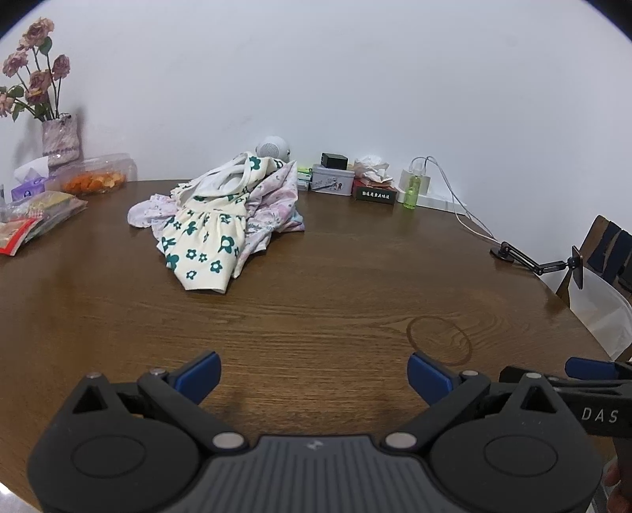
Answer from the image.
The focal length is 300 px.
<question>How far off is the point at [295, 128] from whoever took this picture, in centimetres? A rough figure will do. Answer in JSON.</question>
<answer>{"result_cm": 70}</answer>
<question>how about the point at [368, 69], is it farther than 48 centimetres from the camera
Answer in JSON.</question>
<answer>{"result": true}</answer>
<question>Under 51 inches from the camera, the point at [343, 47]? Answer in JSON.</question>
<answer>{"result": true}</answer>
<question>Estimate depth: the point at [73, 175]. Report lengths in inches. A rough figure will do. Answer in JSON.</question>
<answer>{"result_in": 23}</answer>
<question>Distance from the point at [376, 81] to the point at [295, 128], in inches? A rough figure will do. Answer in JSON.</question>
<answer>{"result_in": 10}</answer>
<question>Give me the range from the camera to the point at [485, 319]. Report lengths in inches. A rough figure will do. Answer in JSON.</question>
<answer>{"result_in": 13}</answer>
